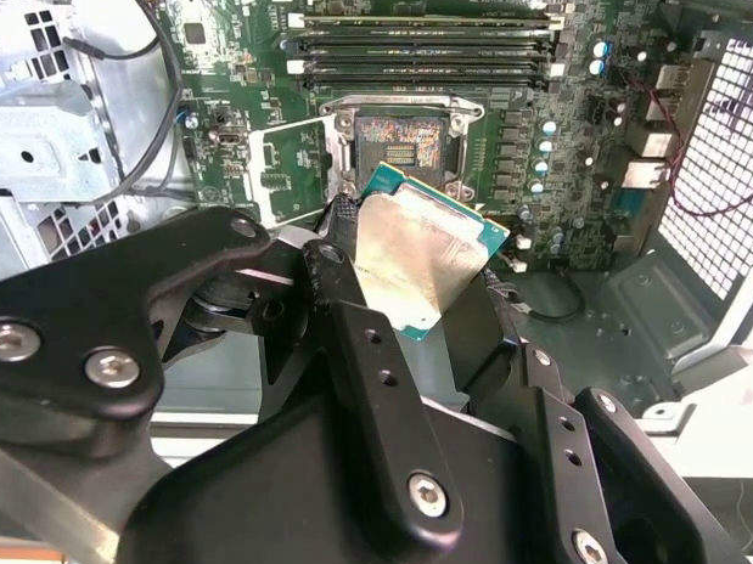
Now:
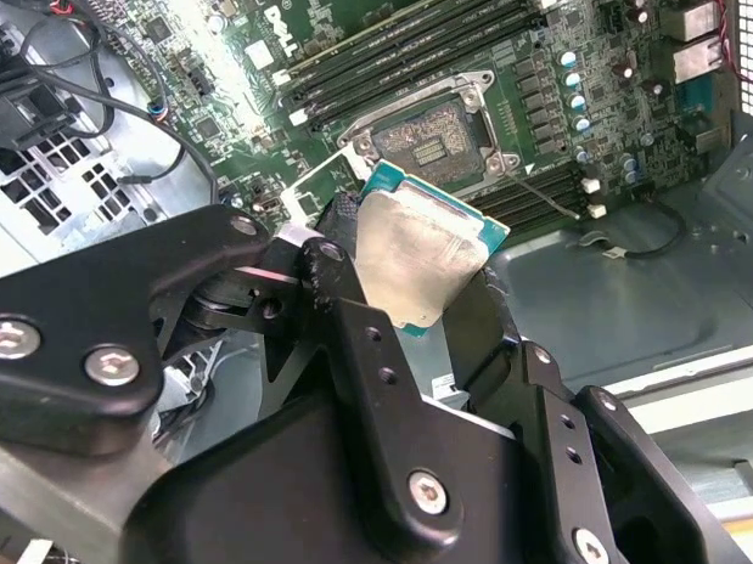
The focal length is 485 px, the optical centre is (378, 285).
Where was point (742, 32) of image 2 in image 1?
[683, 168]
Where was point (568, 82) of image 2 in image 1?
[541, 147]
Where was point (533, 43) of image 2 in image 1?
[527, 100]
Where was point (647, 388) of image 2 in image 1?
hidden
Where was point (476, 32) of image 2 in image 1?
[485, 67]
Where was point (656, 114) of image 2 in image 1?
[593, 205]
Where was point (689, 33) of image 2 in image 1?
[646, 151]
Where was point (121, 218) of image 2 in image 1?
[53, 82]
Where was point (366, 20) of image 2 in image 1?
[397, 7]
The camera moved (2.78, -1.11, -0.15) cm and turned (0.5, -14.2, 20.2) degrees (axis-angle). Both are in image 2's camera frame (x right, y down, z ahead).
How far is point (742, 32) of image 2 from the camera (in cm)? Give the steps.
Match in image 1: (683, 168)
Lens distortion: small
Corrected for the turn = (683, 168) rotated by (-0.5, 14.2, -20.2) degrees = (804, 7)
Shift in x = 804 − 742 = 62 px
Pixels from centre = 804 − 378 = 426 px
Depth = (focal length × move right − pixels from centre × move ahead) / shift = (485 × 2.78 − 426 × (-0.15)) / 62 = (1348.3 − (-63.9)) / 62 = 1412.2 / 62 = 22.8 cm
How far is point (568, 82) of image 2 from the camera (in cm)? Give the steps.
Match in image 1: (541, 147)
Lens distortion: small
Corrected for the turn = (541, 147) rotated by (-0.5, 14.2, -20.2) degrees = (619, 61)
Shift in x = 619 − 568 = 51 px
Pixels from centre = 619 − 378 = 241 px
Depth = (focal length × move right − pixels from centre × move ahead) / shift = (485 × 2.78 − 241 × (-0.15)) / 51 = (1348.3 − (-36.15)) / 51 = 1384.45 / 51 = 27.1 cm
